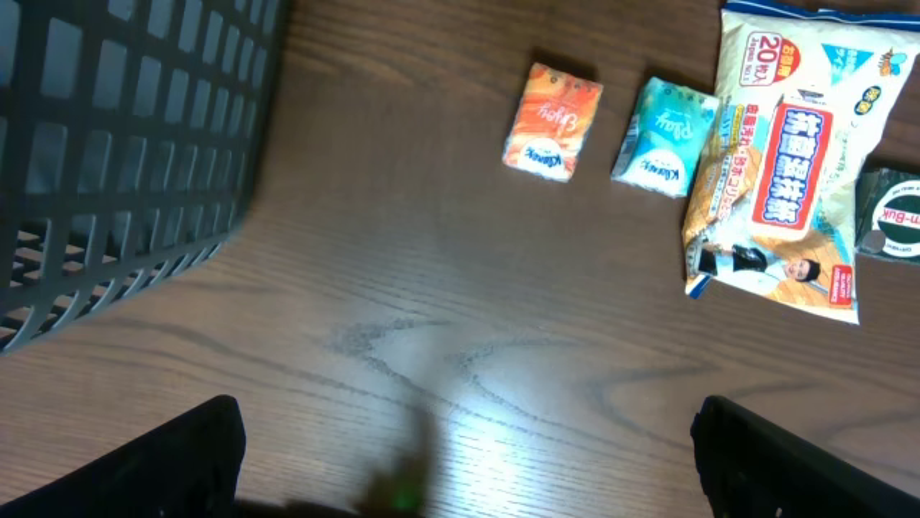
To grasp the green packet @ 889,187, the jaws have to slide right.
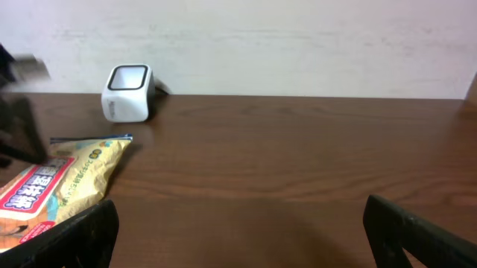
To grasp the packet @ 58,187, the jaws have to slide left.
